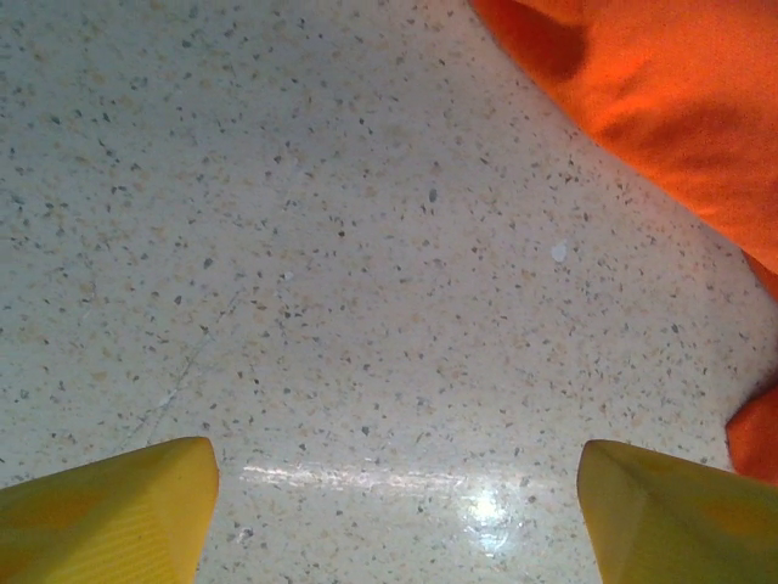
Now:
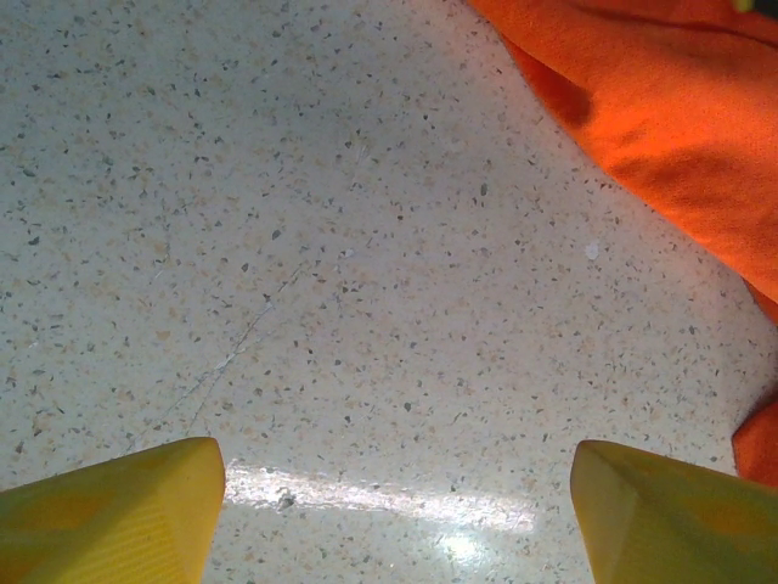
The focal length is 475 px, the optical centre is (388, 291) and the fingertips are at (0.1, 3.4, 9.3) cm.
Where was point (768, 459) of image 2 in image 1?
[767, 450]
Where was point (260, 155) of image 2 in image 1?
[182, 179]
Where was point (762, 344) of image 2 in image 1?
[755, 337]
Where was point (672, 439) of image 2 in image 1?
[657, 444]
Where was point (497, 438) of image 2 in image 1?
[465, 456]
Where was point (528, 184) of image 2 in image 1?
[482, 185]
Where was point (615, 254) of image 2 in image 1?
[585, 254]
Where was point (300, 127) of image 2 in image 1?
[223, 145]
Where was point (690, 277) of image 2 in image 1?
[671, 272]
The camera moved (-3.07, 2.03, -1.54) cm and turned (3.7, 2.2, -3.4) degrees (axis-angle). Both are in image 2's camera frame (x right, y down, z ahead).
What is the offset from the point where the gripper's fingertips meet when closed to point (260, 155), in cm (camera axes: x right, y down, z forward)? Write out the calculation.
Match in image 1: (182, 179)
Lens distortion: small
With the camera's turn undone = (182, 179) rotated by (-3.7, -2.2, 3.4) degrees = (169, 197)
Shift in x = 169 − 260 = -91 px
Pixels from centre = 169 − 388 = -219 px
Depth = (focal length × move right − pixels from centre × move ahead) ÷ shift = (475 × (-3.07) − (-219) × (-1.54)) ÷ (-91) = (-1458.25 − 337.26) ÷ (-91) = -1795.51 ÷ (-91) = 19.7 cm
Right of the camera = (x − centre x) × depth ÷ focal length = (260 − 388) × 19.7 ÷ 475 = -5.3 cm
Down from the camera = (y − centre y) × depth ÷ focal length = (155 − 291) × 19.7 ÷ 475 = -5.6 cm
From the fingertips = (right, down, depth) − fingertips = (-5.3, -5.6, 19.7) − (0.1, 3.4, 9.3) = (-5.4, -9.0, 10.4) cm
Would the fingertips close on that exact spot? no
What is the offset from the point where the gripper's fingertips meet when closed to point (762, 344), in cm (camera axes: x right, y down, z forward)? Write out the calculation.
Match in image 1: (755, 337)
Lens distortion: small
With the camera's turn undone = (755, 337) rotated by (-3.7, -2.2, 3.4) degrees = (726, 387)
Shift in y = 387 − 344 = 43 px
Pixels from centre = 387 − 291 = 96 px
Depth = (focal length × move down − pixels from centre × move ahead) ÷ shift = (475 × 2.03 − 96 × (-1.54)) ÷ 43 = (964.25 − (-147.84)) ÷ 43 = 1112.09 ÷ 43 = 25.9 cm
Right of the camera ≈ 20.7 cm
Down from the camera ≈ 2.9 cm
From the fingertips = (right, down, depth) − fingertips = (20.7, 2.9, 25.9) − (0.1, 3.4, 9.3) = (20.6, -0.5, 16.6) cm
Would the fingertips close on that exact spot? no
